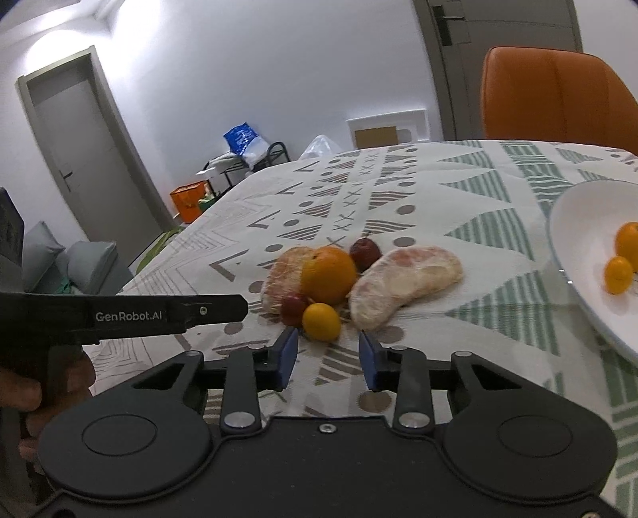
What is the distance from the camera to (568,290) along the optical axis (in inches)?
6.01

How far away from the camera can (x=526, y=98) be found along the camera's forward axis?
0.466 m

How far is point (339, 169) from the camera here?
1.403 ft

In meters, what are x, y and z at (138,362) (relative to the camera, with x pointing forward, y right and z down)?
(0.218, -0.170, 0.090)

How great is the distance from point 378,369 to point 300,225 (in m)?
0.243

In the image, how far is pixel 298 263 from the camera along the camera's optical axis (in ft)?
0.803

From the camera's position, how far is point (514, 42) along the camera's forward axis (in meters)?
0.940

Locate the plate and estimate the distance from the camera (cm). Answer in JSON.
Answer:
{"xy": [577, 222], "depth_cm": 16.7}

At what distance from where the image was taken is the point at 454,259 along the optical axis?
7.90 inches

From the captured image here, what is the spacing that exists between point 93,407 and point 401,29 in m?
1.700

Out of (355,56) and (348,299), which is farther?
(355,56)

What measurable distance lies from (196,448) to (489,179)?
1.114ft

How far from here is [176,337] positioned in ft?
0.774

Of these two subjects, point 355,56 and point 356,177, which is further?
point 355,56

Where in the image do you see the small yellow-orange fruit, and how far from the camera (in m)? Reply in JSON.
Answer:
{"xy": [321, 320], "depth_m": 0.188}

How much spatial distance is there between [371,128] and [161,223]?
2126mm

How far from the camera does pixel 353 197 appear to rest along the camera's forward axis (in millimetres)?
330

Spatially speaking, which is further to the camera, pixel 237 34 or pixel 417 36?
pixel 237 34

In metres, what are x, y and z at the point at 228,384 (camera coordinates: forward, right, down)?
(0.070, -0.026, 0.031)
